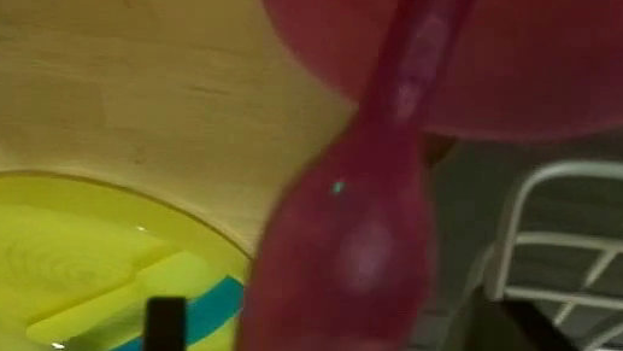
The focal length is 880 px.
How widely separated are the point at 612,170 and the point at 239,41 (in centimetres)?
11.4

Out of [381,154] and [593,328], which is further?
[593,328]

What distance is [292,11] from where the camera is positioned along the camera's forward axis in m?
0.142

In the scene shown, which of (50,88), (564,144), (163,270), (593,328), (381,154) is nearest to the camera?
(381,154)

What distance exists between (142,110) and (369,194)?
0.174 metres

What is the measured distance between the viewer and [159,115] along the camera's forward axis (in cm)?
30.2

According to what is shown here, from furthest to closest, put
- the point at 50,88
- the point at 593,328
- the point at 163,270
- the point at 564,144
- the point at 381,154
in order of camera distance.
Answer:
the point at 163,270 → the point at 50,88 → the point at 593,328 → the point at 564,144 → the point at 381,154

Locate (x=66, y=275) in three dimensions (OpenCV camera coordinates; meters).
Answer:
(-0.115, 0.047, 0.403)

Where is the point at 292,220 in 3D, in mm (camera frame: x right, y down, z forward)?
(-3, 7, 147)

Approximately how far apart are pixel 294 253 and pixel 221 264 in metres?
0.216

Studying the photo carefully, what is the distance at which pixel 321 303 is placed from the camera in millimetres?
147

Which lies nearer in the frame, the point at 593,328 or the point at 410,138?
the point at 410,138

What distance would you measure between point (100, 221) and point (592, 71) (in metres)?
0.249

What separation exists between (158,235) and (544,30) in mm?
234

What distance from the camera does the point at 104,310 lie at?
419 mm

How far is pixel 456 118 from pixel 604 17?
27 millimetres

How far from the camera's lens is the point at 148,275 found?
381 millimetres

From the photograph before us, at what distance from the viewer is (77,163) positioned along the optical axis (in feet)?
1.092

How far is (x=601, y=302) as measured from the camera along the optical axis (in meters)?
0.262

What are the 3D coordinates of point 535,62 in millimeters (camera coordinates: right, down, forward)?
(33, -17, 145)

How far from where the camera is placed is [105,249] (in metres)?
0.377

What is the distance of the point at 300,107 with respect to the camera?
0.956ft

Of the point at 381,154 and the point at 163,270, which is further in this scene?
the point at 163,270
